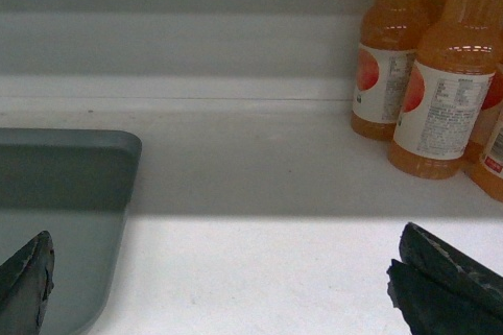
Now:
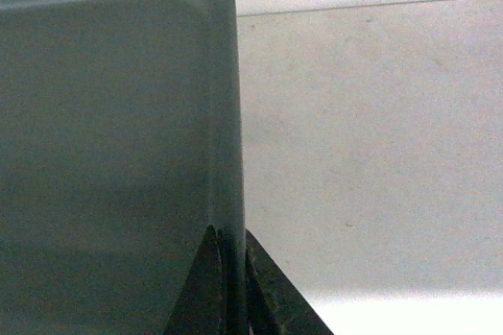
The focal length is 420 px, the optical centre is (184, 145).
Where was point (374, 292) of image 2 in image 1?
[198, 216]
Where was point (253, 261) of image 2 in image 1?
on the gripper
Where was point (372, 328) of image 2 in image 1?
[193, 228]
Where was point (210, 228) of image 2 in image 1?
on the gripper
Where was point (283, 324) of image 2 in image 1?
on the gripper
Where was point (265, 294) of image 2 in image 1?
on the gripper
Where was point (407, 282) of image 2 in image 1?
[216, 213]
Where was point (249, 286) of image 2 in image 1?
on the gripper
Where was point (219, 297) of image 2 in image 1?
on the gripper
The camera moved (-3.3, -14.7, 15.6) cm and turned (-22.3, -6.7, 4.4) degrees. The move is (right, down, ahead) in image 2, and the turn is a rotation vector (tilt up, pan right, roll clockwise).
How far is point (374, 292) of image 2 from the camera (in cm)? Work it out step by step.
Match in image 1: (198, 216)
Lens distortion: small
Corrected for the turn = (198, 216) rotated by (22.3, 6.7, -4.4) degrees = (248, 47)
Disparity in y = 47 - 292 = -245 px
Pixels from centre = 47 - 145 = -98 px
Depth = (focal length * move down - pixels from centre * move ahead) / disparity = (420 * (-14.7) - (-98) * 15.6) / (-245) = (-6174 - (-1528.8)) / (-245) = -4645.2 / (-245) = 19.0 cm
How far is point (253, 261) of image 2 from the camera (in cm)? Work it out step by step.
Match in image 1: it moves with the camera, so can't triangulate
Depth: about 8.5 cm
